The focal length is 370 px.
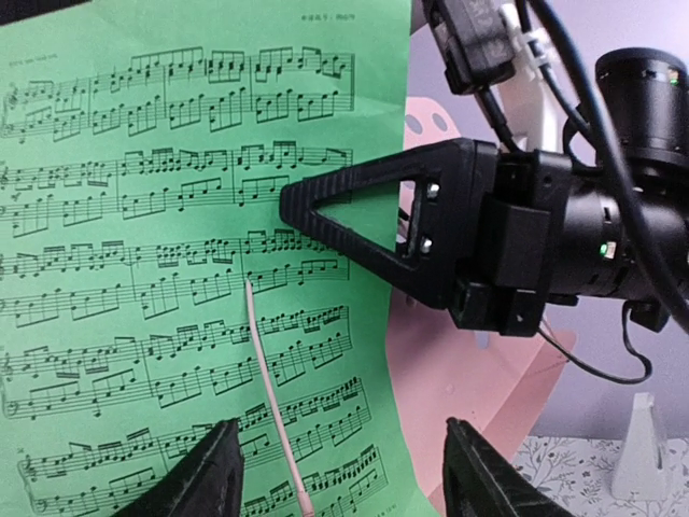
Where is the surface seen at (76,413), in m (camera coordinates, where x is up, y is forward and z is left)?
(-0.060, 0.105, 0.100)

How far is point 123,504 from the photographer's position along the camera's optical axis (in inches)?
4.00

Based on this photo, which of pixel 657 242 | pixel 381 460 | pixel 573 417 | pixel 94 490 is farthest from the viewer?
pixel 573 417

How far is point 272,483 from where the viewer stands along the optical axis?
0.14m

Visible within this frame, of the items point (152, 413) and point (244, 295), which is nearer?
point (152, 413)

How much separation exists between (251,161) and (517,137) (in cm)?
11.0

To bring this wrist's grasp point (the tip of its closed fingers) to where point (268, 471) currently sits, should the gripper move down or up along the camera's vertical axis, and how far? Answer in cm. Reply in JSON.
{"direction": "down", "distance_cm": 4.4}

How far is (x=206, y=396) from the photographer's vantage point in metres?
0.14

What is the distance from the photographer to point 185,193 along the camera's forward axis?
0.464 ft

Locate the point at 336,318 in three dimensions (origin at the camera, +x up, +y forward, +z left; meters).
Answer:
(-0.032, 0.179, 0.002)

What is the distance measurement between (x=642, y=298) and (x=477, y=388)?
133 mm

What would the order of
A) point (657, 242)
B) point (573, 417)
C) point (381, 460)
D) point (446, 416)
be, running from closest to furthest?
point (657, 242), point (381, 460), point (446, 416), point (573, 417)

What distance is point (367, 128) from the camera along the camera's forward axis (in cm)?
14.7

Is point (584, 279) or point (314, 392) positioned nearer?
point (584, 279)

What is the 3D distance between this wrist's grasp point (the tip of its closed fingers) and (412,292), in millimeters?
63

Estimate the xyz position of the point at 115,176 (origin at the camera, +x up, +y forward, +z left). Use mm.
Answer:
(32, 130, 93)

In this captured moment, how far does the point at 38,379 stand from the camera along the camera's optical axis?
0.10 metres

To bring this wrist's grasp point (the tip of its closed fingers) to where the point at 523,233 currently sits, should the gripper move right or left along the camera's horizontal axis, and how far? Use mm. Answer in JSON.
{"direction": "right", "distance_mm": 55}

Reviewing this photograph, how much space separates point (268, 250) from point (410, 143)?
0.552ft

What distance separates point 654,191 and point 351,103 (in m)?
0.15

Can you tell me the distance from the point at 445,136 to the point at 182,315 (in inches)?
10.52

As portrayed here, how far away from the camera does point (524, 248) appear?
10.4 centimetres

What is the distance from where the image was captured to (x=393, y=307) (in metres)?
0.21

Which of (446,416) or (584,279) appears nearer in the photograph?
(584,279)

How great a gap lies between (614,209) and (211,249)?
171 mm

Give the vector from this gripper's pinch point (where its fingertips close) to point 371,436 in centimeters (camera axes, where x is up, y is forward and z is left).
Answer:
(-4.4, 8.1, -1.6)

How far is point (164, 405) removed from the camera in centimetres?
12.6
